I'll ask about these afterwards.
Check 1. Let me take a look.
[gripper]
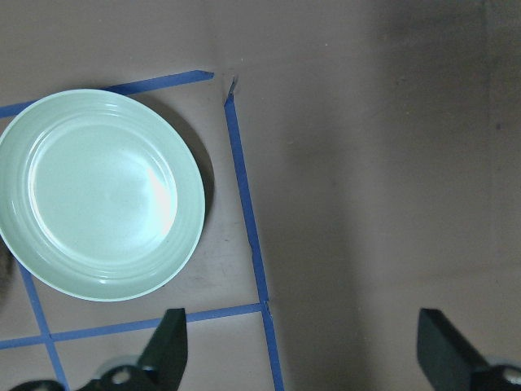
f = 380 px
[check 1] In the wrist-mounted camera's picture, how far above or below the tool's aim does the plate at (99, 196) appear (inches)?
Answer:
up by 1.4 in
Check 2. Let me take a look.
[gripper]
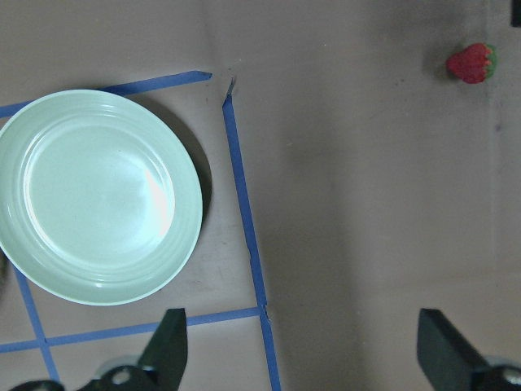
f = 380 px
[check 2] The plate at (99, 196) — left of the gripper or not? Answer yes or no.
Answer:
yes
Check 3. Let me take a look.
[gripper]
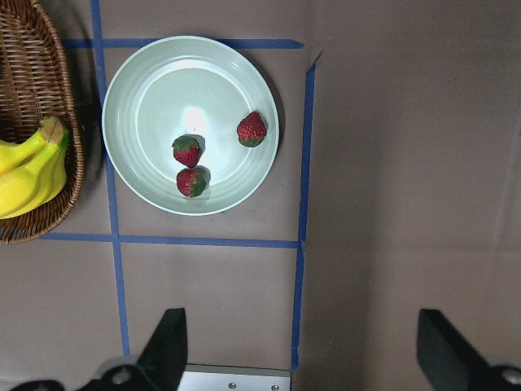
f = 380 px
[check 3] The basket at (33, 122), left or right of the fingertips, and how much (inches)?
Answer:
left by 11.3 in
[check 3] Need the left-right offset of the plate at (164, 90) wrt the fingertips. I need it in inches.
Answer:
left by 5.0 in
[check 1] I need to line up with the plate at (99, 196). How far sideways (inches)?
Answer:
left by 6.8 in
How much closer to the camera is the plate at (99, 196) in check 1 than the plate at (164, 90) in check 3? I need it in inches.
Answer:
2.7 in
